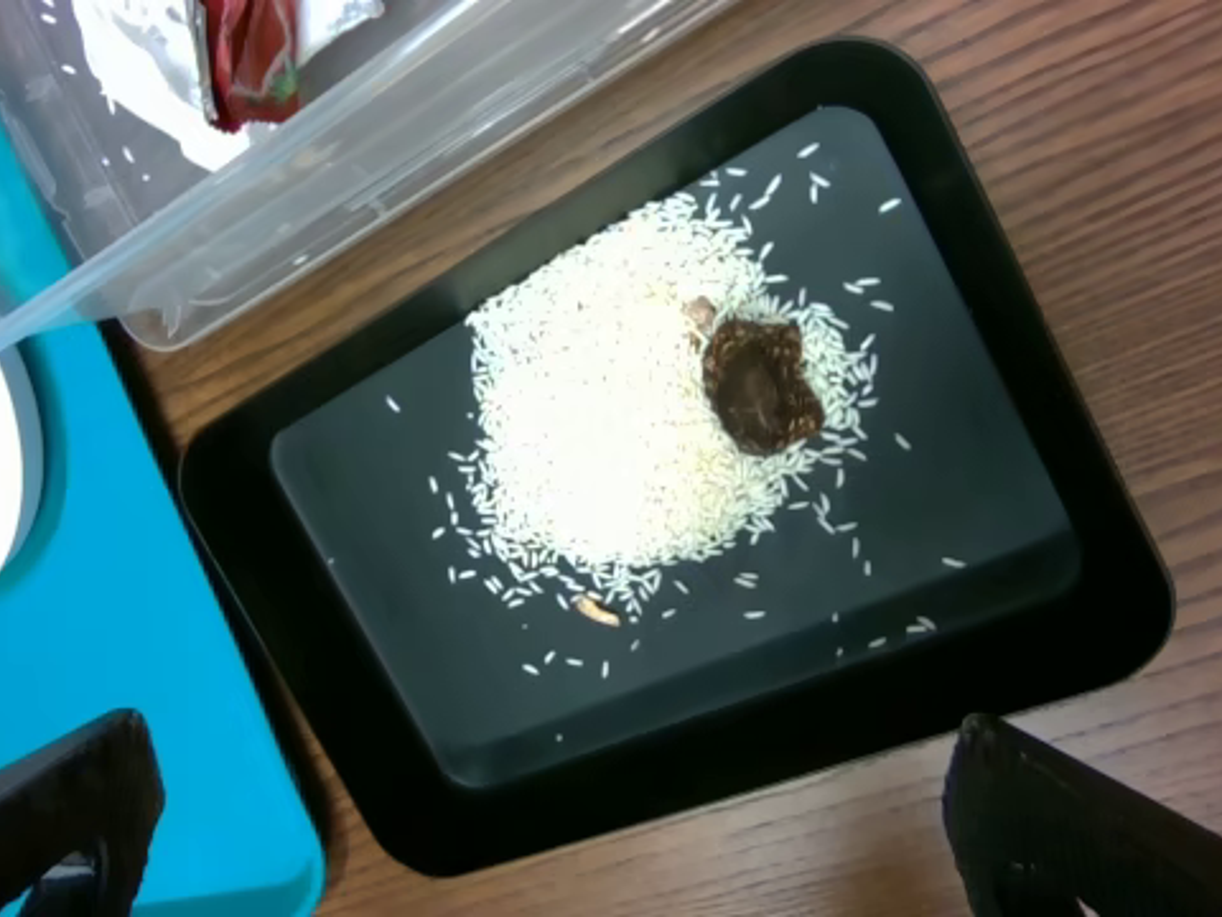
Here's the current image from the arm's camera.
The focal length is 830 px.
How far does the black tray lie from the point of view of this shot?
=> 33.1 centimetres
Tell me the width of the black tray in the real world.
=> 27.8 centimetres
